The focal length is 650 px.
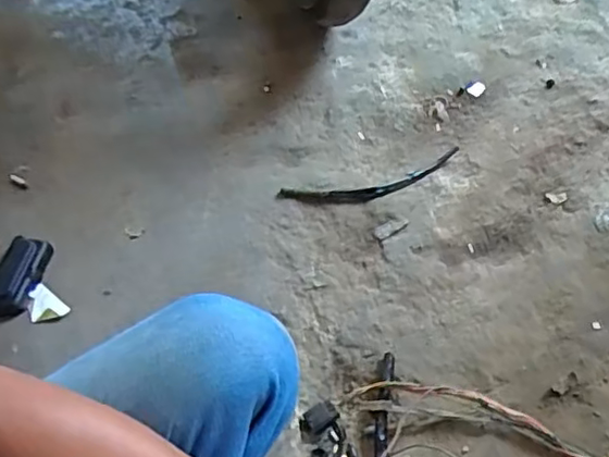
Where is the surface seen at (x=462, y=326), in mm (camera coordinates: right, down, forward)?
(205, 127, 809)

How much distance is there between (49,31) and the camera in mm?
1168

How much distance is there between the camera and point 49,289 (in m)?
0.864

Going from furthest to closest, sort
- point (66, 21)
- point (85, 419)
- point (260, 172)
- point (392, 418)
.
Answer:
point (66, 21), point (260, 172), point (392, 418), point (85, 419)

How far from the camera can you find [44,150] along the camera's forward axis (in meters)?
1.027

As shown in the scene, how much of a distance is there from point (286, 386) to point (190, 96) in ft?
2.407

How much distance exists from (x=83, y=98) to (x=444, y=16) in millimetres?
620

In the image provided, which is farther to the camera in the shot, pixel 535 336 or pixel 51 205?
pixel 51 205

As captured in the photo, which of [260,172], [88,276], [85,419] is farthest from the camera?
[260,172]

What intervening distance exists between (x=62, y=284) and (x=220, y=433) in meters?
0.528

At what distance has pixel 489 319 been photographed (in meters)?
0.816

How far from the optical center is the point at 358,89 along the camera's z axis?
1067 mm

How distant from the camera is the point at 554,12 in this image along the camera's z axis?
3.784 feet

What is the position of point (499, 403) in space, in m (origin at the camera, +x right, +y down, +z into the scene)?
(0.235, 0.210, 0.743)

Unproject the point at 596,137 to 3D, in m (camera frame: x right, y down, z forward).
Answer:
(0.460, -0.142, 0.978)

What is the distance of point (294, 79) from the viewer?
1082mm

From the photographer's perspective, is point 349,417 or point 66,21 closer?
point 349,417

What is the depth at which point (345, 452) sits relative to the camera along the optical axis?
747 mm

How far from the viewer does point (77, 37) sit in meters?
1.158

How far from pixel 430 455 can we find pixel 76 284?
1.620 ft

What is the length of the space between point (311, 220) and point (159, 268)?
0.697 ft

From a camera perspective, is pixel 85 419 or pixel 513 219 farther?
pixel 513 219

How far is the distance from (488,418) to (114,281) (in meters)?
0.502
